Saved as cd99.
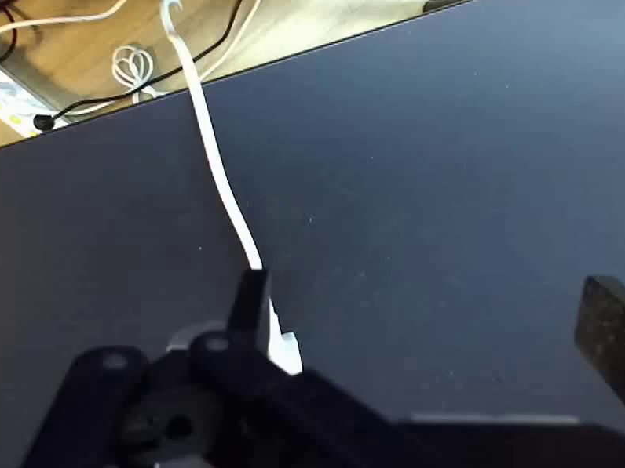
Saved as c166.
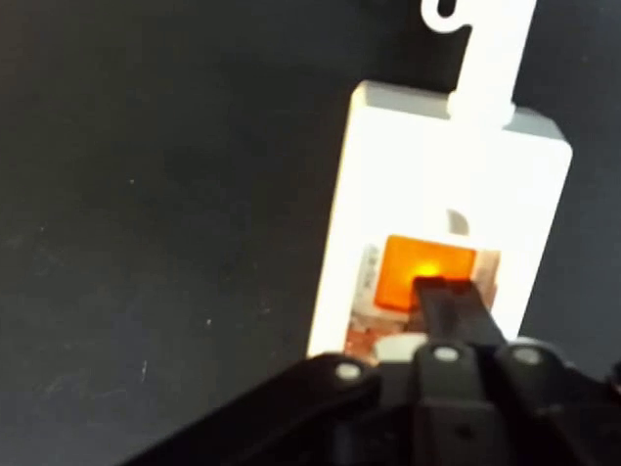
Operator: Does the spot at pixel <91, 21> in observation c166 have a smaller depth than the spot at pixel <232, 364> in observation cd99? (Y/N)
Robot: N
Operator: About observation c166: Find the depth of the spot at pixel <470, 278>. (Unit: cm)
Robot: 17.4 cm
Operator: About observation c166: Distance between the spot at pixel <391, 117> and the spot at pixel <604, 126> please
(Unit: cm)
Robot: 6.7 cm
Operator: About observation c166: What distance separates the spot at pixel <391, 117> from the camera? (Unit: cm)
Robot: 16.1 cm
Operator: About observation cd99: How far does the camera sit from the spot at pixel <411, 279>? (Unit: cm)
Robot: 53.7 cm
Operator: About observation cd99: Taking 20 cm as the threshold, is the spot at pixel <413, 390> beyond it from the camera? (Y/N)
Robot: Y
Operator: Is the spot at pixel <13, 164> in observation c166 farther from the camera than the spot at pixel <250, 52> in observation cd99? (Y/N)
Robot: N
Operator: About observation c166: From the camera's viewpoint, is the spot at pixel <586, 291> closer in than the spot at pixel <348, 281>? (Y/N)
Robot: N
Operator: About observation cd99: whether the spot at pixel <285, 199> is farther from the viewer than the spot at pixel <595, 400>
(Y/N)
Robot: N
